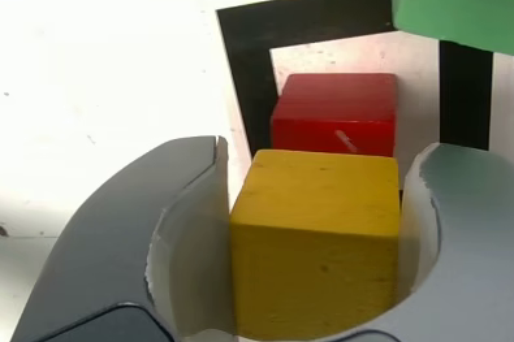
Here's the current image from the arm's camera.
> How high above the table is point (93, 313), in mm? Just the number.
148
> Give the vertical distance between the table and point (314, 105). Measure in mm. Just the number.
29
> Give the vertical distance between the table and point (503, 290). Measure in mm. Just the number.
138
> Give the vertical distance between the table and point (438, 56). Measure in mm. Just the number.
0
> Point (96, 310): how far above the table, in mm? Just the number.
148
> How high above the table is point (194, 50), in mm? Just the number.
0
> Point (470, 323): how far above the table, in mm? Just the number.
145
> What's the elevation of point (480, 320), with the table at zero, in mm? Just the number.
144
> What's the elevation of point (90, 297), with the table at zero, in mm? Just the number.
145
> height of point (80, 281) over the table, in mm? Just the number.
142
